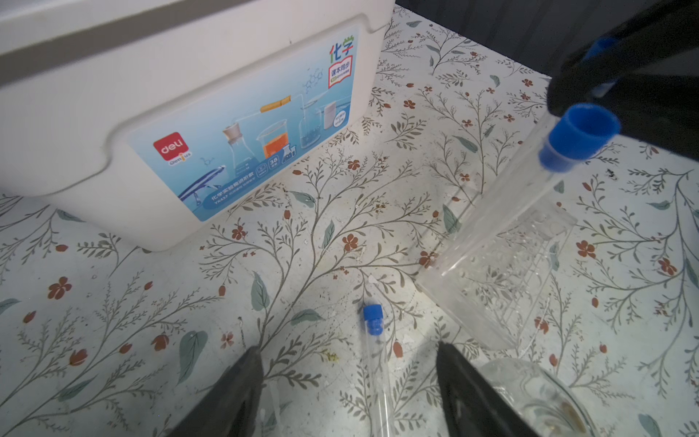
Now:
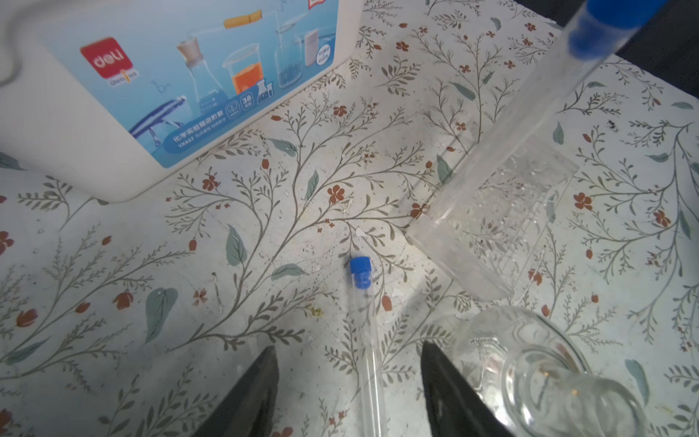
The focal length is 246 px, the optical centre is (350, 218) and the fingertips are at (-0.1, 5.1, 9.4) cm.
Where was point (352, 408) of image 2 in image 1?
out of view
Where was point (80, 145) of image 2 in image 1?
[140, 210]
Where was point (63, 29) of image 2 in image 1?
[144, 132]
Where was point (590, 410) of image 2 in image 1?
out of view
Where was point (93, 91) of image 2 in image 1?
[156, 170]
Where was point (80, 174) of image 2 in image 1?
[135, 232]
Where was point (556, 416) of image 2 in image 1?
out of view
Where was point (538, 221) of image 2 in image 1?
[539, 273]
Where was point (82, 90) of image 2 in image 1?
[148, 171]
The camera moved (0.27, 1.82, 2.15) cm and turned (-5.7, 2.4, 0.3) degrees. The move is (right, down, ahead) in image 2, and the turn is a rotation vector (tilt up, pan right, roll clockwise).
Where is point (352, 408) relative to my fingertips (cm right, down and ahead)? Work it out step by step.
Match in image 1: out of view, so can't triangulate
Estimated depth ≈ 15.7 cm
Right of the camera ≈ 0.1 cm
Down from the camera ≈ 11.4 cm
Offset = (right, down, depth) - fingertips = (0.1, 11.4, 15.7) - (-0.1, 5.1, 9.4) = (0.2, 6.3, 6.3) cm
Is that point where the fingertips would close? no
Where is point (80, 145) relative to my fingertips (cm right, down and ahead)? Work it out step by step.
Match in image 1: (140, 210)
Lens distortion: small, but non-square pixels can throw off triangulation
Estimated depth ≈ 13.8 cm
Right of the camera ≈ -15.2 cm
Down from the camera ≈ -3.9 cm
Offset = (right, down, depth) - fingertips = (-15.2, -3.9, 13.8) - (-0.1, 5.1, 9.4) = (-15.1, -9.0, 4.4) cm
Is that point where the fingertips would close? no
